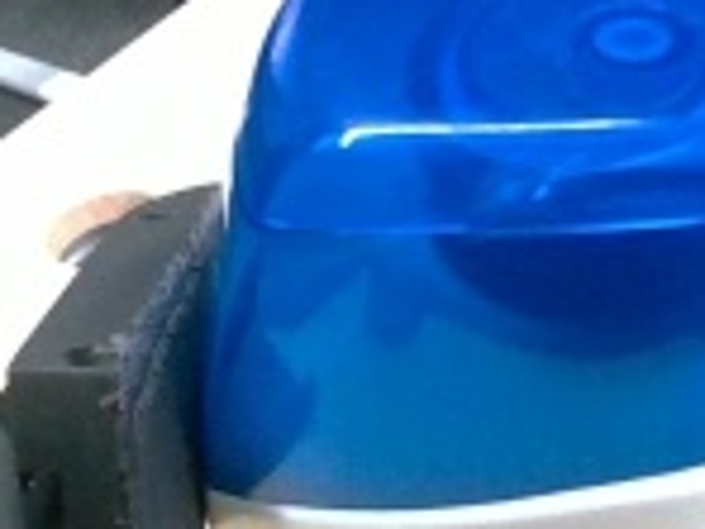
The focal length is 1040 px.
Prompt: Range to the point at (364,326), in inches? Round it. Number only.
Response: 3

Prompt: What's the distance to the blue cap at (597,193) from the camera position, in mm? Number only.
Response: 60

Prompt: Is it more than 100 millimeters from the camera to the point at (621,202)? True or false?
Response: False.

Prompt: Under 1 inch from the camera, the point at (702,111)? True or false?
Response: False.

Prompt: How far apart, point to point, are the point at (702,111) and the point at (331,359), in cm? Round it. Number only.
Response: 3

